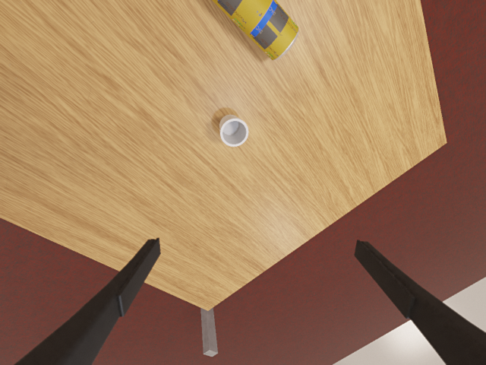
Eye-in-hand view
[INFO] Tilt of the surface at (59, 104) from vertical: 90°
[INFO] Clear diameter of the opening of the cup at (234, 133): 39 mm
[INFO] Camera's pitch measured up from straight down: 33°
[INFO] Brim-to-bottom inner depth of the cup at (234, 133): 37 mm
